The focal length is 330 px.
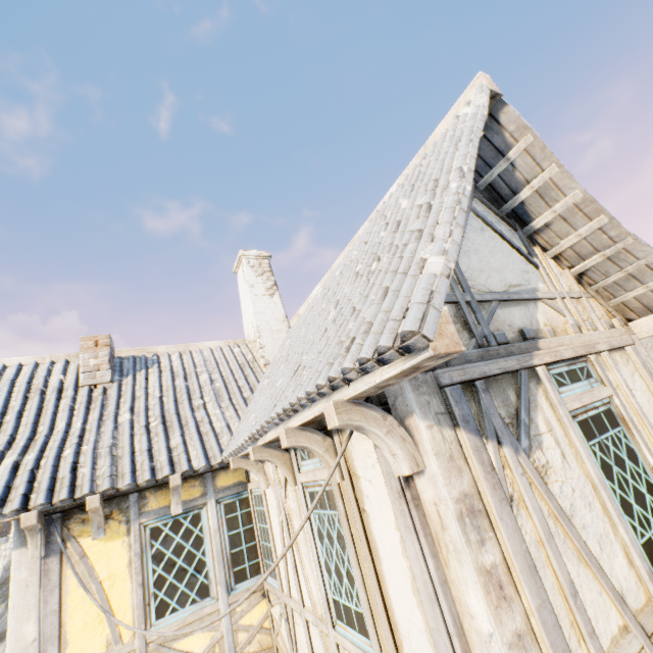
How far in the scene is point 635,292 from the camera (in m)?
4.26

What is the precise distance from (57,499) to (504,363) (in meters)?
5.57

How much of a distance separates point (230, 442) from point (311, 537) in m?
2.50

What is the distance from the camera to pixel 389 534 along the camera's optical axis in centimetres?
238

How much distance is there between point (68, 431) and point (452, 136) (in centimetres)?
700

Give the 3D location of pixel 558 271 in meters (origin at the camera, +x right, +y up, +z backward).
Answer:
(3.10, 0.73, -4.36)

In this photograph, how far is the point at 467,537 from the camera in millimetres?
1962

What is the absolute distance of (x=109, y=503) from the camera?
15.8 ft

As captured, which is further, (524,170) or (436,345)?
(524,170)

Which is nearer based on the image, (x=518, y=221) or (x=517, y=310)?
(x=517, y=310)

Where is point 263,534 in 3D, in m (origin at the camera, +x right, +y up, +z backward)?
(-0.99, -3.27, -5.14)

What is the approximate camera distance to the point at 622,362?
3.78 meters

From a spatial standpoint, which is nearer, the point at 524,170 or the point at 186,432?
the point at 524,170

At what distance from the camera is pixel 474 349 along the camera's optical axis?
2.84 meters

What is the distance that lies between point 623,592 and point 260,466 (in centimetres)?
396

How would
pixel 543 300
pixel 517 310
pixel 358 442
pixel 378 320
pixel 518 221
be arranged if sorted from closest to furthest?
pixel 378 320 → pixel 358 442 → pixel 517 310 → pixel 543 300 → pixel 518 221

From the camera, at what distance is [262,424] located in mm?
3420

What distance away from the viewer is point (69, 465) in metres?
4.68

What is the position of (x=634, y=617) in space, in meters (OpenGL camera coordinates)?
(2.07, -1.96, -2.20)

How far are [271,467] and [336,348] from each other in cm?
295

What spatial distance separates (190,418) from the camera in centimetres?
601

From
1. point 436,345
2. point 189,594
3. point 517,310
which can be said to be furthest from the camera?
point 189,594

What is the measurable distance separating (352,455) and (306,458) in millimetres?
984
